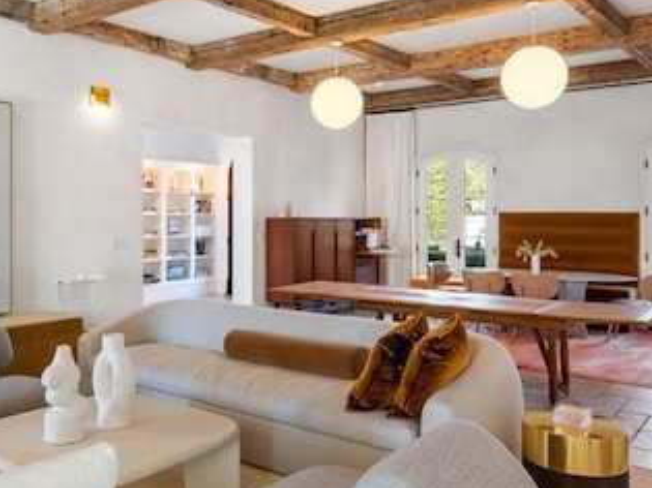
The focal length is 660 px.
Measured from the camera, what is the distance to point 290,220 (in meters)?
7.82

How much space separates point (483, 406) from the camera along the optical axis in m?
2.99

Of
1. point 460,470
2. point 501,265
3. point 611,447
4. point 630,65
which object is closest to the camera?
point 460,470

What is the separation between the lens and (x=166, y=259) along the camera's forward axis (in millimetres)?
9842

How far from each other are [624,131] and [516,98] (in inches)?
167

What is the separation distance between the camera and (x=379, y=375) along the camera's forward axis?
3134 millimetres

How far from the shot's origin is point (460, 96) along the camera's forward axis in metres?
8.65

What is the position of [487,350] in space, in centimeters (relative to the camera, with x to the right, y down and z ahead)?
(80, 53, 346)

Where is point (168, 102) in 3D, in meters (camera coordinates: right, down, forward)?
(-1.58, -1.42, 6.37)

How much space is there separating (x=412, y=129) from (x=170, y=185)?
12.2 feet

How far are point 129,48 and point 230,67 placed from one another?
124 cm

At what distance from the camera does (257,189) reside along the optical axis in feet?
25.2

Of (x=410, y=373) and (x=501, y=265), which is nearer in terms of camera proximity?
(x=410, y=373)

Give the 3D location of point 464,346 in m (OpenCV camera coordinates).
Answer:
(0.62, 0.46, 3.11)

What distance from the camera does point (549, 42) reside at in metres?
6.12

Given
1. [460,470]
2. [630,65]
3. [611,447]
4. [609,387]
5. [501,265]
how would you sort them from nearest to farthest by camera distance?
[460,470]
[611,447]
[609,387]
[630,65]
[501,265]

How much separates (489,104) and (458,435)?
24.5 ft

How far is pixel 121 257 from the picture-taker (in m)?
5.94

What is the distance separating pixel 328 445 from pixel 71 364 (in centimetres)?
125

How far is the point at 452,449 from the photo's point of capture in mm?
1975

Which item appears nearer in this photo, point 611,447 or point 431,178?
point 611,447

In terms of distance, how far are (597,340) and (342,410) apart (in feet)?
16.2

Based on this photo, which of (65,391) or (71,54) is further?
(71,54)
